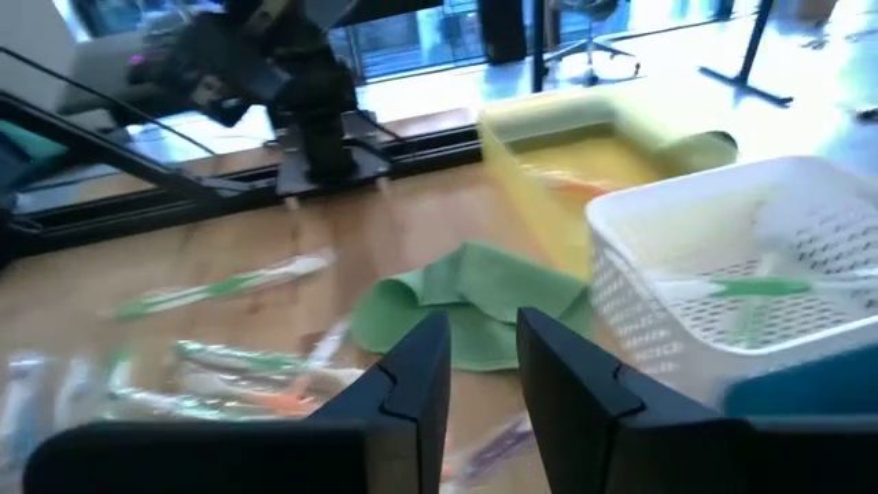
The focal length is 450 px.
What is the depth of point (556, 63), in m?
3.31
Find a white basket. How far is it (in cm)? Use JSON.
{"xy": [681, 225], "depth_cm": 34.2}
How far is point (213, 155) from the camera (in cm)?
63.2
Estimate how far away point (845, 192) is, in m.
0.31
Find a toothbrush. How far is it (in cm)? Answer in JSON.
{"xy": [303, 265], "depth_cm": 41.4}
